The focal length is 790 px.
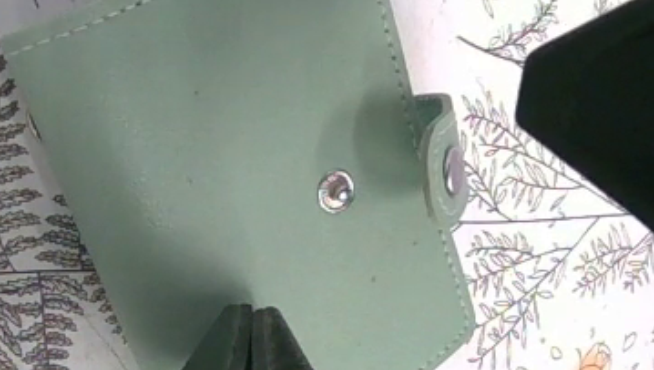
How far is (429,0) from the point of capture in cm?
19.8

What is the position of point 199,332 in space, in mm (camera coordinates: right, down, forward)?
(-25, 28, 147)

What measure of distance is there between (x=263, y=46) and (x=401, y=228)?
52mm

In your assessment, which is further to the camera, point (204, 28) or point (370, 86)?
point (370, 86)

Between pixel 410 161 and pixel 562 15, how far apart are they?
9.0 cm

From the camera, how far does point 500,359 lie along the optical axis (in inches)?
8.83

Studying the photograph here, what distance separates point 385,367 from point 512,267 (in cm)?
6.6

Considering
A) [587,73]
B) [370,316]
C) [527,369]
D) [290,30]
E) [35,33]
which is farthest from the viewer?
[527,369]

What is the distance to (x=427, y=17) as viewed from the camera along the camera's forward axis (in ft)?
0.650

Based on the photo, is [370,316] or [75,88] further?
[370,316]

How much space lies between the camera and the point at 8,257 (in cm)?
13.7

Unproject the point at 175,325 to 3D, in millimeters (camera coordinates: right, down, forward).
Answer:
(-29, 27, 145)

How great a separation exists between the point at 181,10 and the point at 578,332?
0.170 m

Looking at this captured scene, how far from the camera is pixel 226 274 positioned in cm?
14.8

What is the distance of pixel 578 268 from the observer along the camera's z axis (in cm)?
24.5

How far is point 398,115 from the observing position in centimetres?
16.6

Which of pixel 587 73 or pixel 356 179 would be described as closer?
pixel 587 73

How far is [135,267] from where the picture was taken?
0.140 meters

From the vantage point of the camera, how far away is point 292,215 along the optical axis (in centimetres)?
15.4

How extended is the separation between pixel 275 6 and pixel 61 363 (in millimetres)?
78

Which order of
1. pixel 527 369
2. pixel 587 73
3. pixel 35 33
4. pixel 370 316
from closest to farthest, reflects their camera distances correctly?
pixel 587 73 → pixel 35 33 → pixel 370 316 → pixel 527 369

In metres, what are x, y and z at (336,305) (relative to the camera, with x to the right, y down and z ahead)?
(0.002, 0.025, 0.164)
